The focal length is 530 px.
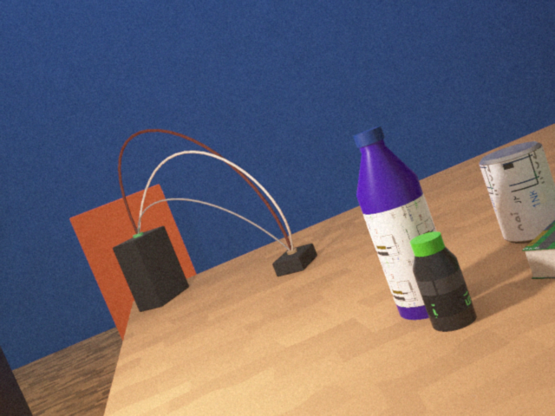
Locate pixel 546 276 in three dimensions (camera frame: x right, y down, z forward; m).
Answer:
(0.269, 0.069, 0.525)

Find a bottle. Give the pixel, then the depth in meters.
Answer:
(393, 217), 0.523 meters

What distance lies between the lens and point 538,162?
616mm

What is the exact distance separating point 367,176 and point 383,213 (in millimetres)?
41

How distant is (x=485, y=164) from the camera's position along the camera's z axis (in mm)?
641

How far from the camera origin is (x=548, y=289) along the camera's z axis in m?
0.50

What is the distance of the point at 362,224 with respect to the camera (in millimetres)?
1083

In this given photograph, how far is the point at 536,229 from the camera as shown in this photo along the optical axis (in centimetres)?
62.4

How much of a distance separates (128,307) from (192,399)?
205.8 cm

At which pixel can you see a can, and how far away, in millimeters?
(520,190), 620 millimeters

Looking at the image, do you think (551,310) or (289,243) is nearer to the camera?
(551,310)

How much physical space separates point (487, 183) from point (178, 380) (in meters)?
0.45

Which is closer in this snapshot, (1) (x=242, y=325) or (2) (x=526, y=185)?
(2) (x=526, y=185)

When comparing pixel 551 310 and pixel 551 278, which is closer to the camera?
pixel 551 310

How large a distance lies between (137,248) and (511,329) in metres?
0.74

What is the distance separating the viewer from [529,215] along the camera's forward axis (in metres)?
0.62

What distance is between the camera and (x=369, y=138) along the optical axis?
530 mm

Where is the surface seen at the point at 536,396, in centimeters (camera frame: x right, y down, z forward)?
(17.6, 12.8, 35.6)

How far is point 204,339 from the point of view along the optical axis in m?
0.74
